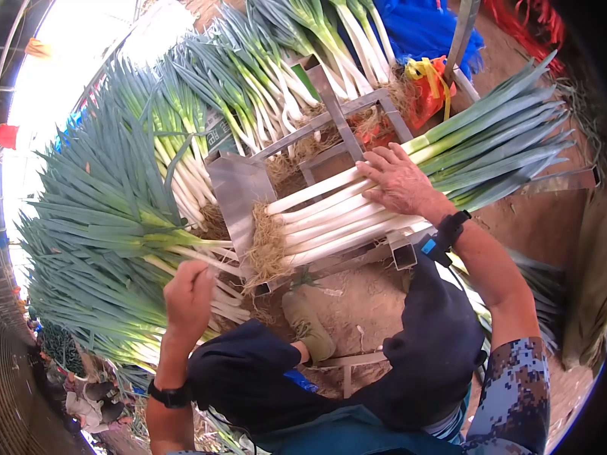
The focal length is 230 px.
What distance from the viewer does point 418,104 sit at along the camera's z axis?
530 mm

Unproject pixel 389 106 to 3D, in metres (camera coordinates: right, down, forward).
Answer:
(0.198, -0.265, 0.445)

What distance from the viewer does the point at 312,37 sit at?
2.200ft

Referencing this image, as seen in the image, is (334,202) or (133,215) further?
(133,215)

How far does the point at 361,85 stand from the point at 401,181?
0.380 meters

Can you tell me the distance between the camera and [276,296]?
75.1 cm

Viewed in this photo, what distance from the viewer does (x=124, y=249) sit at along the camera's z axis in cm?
57.6

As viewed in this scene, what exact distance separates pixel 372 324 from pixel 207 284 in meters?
0.567

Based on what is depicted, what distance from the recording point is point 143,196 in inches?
25.54

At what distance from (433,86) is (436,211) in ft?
1.295

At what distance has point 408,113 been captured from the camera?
0.519 m

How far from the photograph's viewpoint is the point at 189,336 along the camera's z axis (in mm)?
261

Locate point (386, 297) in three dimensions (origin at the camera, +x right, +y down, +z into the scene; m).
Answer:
(0.259, 0.213, 0.663)

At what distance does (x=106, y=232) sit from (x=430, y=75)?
3.422ft

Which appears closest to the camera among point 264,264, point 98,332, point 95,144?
point 264,264

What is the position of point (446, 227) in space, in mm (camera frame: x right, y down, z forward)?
(234, 0, 327)

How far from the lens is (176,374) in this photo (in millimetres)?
245

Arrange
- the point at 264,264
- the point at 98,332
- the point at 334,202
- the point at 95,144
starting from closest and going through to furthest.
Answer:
the point at 264,264, the point at 334,202, the point at 95,144, the point at 98,332

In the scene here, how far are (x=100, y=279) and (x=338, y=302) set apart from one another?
817mm

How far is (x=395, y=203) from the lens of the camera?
1.284 feet

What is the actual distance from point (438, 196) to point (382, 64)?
464mm

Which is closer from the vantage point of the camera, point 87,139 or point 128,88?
point 87,139
